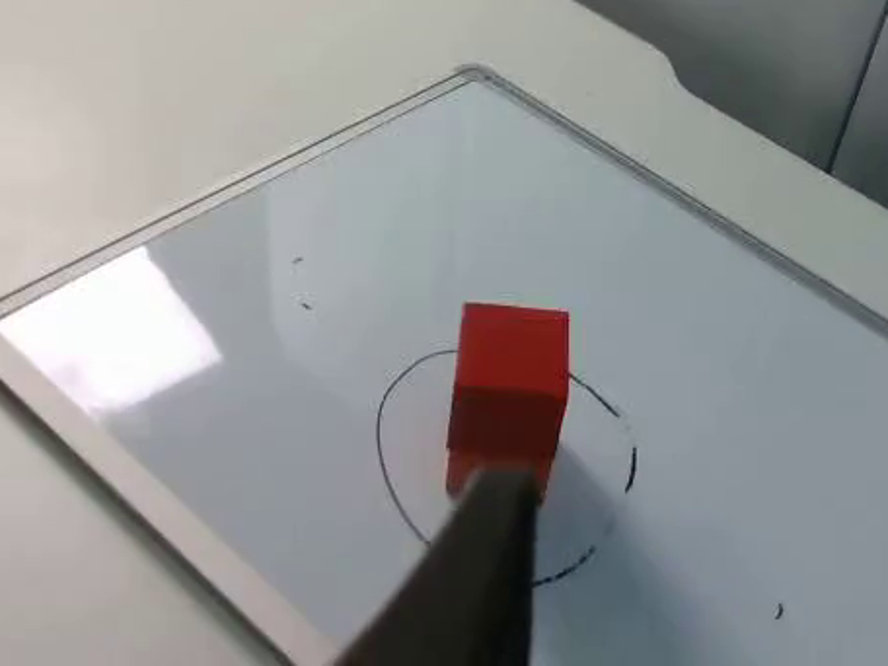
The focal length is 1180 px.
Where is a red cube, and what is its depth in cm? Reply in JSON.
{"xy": [509, 365], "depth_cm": 51.4}
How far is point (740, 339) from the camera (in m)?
0.695
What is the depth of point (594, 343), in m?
0.671
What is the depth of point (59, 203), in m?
0.696
